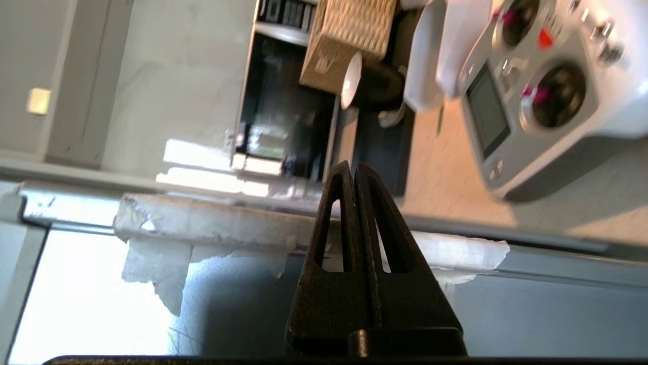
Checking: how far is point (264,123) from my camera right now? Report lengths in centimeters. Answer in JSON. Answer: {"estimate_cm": 98.5}
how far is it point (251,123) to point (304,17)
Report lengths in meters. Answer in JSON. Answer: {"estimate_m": 0.334}
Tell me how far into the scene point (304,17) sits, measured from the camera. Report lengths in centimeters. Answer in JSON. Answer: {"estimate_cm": 92.2}
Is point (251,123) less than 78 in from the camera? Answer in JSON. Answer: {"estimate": true}
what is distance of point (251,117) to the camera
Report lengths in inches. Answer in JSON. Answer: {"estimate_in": 38.3}
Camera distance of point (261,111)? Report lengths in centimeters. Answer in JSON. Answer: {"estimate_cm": 97.7}
